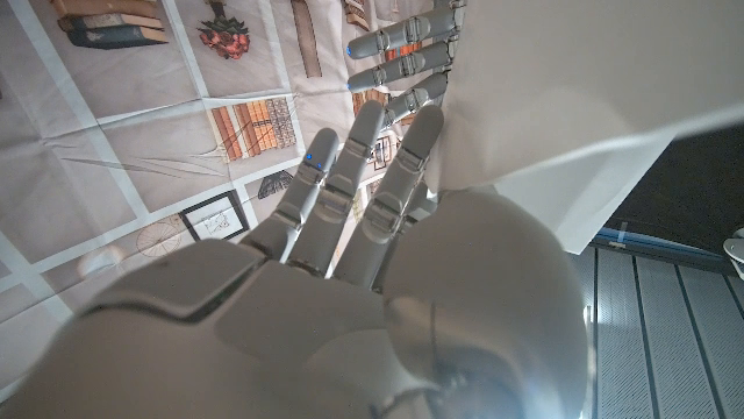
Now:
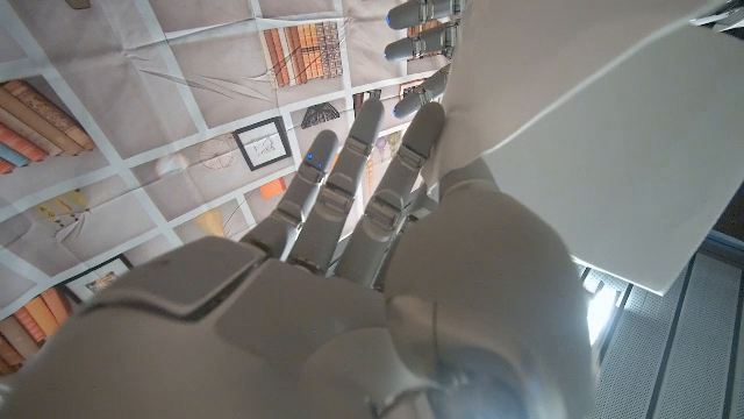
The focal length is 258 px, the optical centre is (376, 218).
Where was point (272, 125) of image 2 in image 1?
[225, 199]
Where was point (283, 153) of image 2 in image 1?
[239, 227]
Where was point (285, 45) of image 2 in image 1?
[235, 121]
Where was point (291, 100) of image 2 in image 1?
[245, 172]
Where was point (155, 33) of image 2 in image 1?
[84, 119]
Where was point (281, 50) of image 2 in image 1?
[231, 126]
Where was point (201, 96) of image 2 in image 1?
[141, 178]
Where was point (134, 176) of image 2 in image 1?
[46, 282]
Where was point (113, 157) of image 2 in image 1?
[17, 263]
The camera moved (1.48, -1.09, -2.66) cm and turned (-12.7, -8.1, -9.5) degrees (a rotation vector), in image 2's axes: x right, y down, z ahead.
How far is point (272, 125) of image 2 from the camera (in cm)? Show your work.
Same point in image 1: (225, 199)
Lens distortion: small
With the camera's turn undone = (225, 199) rotated by (12.7, 8.1, 9.5) degrees = (274, 121)
Shift in y = 121 - 125 = -4 px, too small to triangulate
Depth ≈ 60.9 cm
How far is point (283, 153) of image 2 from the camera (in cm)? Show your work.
Same point in image 1: (239, 227)
Lens distortion: small
With the camera's turn undone = (239, 227) rotated by (12.7, 8.1, 9.5) degrees = (285, 151)
Shift in x = 285 - 283 = 2 px, too small to triangulate
Depth ≈ 65.5 cm
